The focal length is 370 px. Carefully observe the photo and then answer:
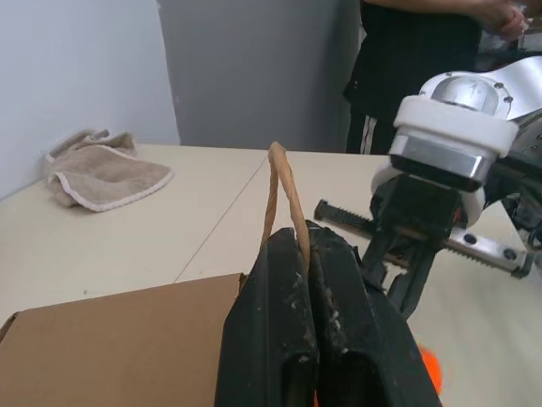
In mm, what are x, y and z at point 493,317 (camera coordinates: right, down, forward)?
(223, 114, 374)

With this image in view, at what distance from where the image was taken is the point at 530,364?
324 mm

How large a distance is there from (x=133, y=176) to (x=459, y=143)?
2.136 feet

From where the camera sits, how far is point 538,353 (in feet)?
1.093

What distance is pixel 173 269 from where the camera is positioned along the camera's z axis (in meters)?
0.475

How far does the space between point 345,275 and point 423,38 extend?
1012 millimetres

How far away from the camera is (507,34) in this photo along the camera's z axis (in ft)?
2.998

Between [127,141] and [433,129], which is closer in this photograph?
[433,129]

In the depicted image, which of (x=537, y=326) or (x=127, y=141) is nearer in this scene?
(x=537, y=326)

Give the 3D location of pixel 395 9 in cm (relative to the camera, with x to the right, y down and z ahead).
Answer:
(30.1, -47.0, 91.7)

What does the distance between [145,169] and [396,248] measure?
62.4cm

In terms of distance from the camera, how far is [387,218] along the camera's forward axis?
0.201 meters

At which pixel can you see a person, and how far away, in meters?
(422, 39), 0.920 meters

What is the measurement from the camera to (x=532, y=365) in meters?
0.323

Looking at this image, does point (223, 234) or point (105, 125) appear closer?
point (223, 234)

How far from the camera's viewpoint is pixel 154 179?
708 millimetres

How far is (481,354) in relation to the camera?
0.336 m
